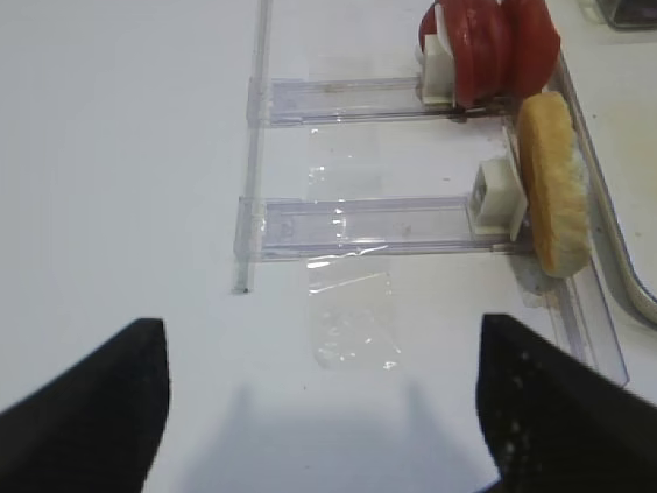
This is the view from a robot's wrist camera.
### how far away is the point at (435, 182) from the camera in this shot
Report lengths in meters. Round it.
approx. 0.34 meters

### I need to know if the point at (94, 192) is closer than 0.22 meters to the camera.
nope

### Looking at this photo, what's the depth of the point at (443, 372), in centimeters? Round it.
approx. 28 centimeters

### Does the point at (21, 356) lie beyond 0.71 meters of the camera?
nope

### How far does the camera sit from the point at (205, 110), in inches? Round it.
approx. 15 inches

